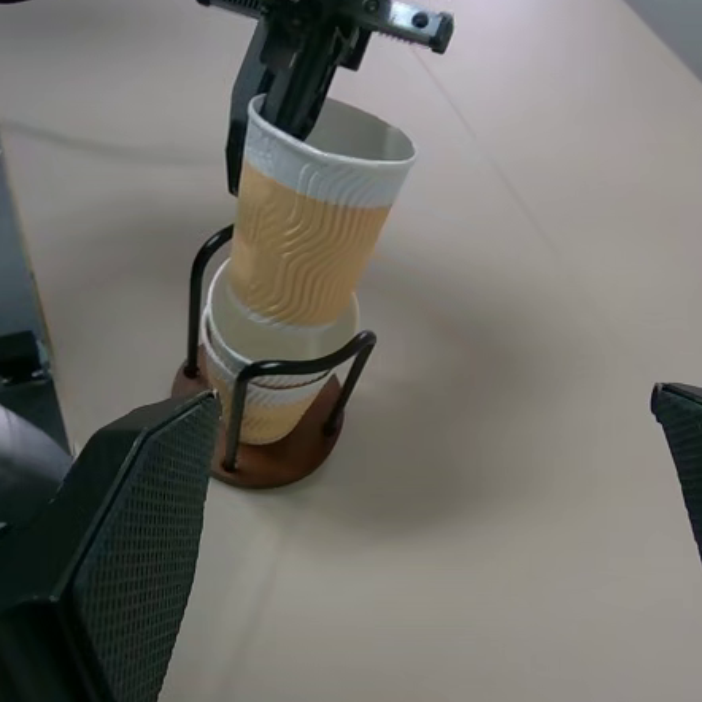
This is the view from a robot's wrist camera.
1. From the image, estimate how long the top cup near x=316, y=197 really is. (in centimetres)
9.6
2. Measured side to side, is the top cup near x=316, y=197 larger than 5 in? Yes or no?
no
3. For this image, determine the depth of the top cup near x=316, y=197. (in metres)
0.225
